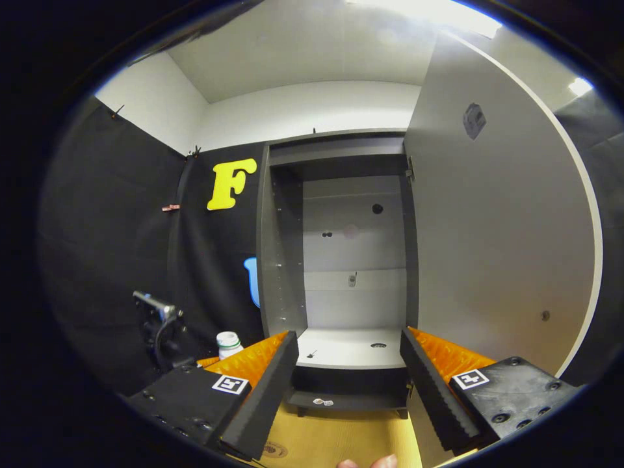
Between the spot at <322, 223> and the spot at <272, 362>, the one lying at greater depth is the spot at <322, 223>.
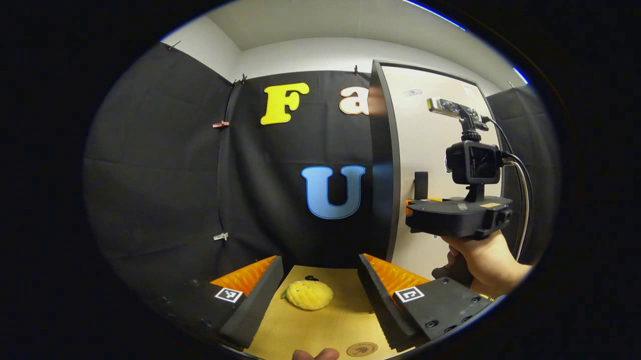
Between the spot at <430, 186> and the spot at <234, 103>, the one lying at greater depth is the spot at <234, 103>.
